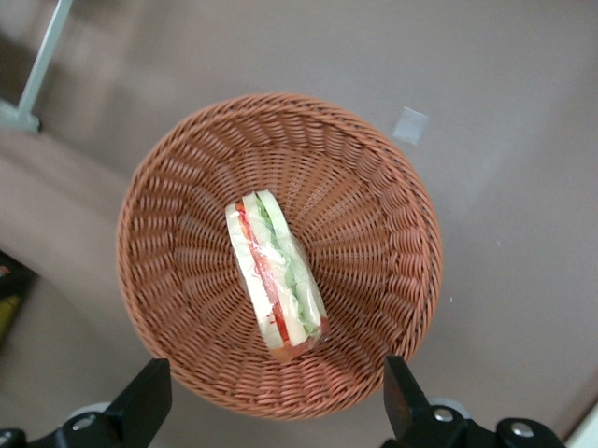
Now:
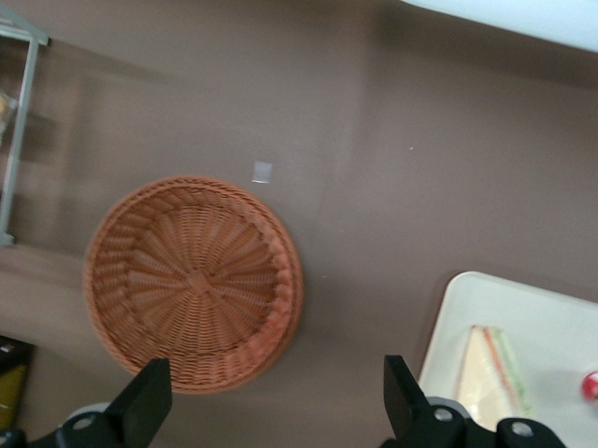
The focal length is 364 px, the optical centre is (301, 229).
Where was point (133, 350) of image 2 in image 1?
[162, 324]
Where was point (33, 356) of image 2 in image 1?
[31, 288]
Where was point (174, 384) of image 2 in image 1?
[206, 388]
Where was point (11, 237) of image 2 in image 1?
[36, 122]
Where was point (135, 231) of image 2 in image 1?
[205, 161]
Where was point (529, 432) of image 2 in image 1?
on the gripper
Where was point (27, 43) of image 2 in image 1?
out of view
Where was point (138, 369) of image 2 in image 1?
[165, 354]
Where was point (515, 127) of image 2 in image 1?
out of view
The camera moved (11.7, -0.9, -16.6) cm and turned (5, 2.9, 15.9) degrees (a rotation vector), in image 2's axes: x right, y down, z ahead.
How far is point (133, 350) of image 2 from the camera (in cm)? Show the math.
Match in image 1: (162, 324)
Lens distortion: small
Without the rotation = (162, 324) rotated by (-5, -2.9, -15.9) degrees = (174, 400)
Shift in y = 400 - 350 = 50 px
Pixels from centre = 400 - 229 = 171 px
Depth = (focal length * move down - pixels from centre * move ahead) / shift = (364 * (-0.9) - 171 * (-16.6)) / 50 = (-327.6 - (-2838.6)) / 50 = 2511 / 50 = 50.2 cm
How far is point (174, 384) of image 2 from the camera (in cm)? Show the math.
Match in image 1: (206, 388)
Lens distortion: small
Without the rotation = (206, 388) rotated by (-5, -2.9, -15.9) degrees = (236, 453)
Shift in y = 453 - 384 = 69 px
Pixels from centre = 453 - 229 = 224 px
Depth = (focal length * move down - pixels from centre * move ahead) / shift = (364 * (-0.9) - 224 * (-16.6)) / 69 = (-327.6 - (-3718.4)) / 69 = 3390.8 / 69 = 49.1 cm
